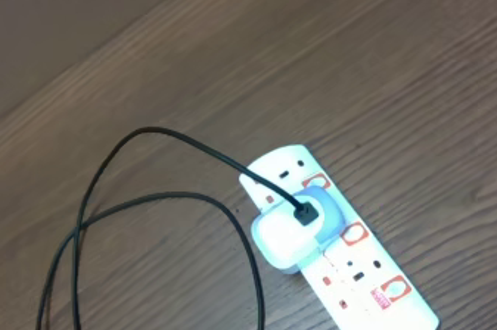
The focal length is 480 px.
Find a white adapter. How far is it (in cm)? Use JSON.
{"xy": [328, 248], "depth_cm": 38.3}
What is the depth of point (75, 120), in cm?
53.6
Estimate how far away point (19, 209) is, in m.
0.527
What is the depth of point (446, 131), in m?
0.407
